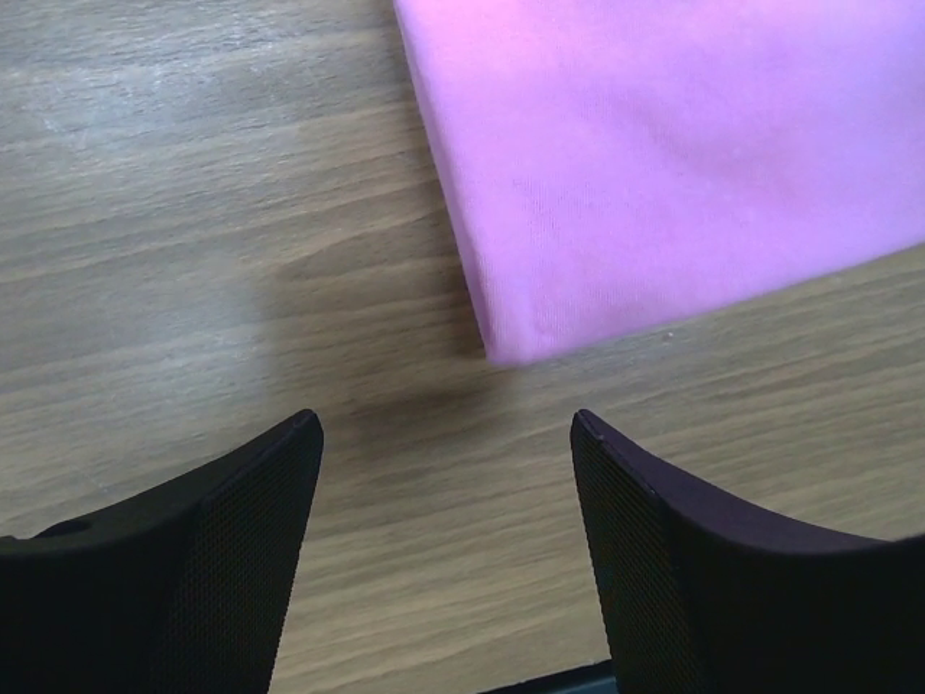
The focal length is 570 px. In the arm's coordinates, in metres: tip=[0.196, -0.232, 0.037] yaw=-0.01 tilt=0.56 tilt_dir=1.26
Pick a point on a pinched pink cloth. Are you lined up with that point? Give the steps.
Pinched pink cloth: at (654, 162)
Where the gripper would land: (430, 387)
Error right in the picture ≈ 0.065 m
Error up in the picture ≈ 0.065 m
Picture right, in the arm's axes = (cos(yaw), sin(yaw)) = (cos(-0.01), sin(-0.01)) = (1.000, -0.010)
Picture up, in the arm's axes = (-sin(yaw), cos(yaw)) = (0.010, 1.000)
Move = error right · picture right + error up · picture up = 0.065 · (1.000, -0.010) + 0.065 · (0.010, 1.000) = (0.066, 0.064) m
Goal = tip + move = (0.196, -0.232) + (0.066, 0.064) = (0.262, -0.168) m
Length of the move = √(0.066² + 0.064²) = 0.092 m
Lined up (within 0.02 m)? 0.092 ≥ 0.02, so no
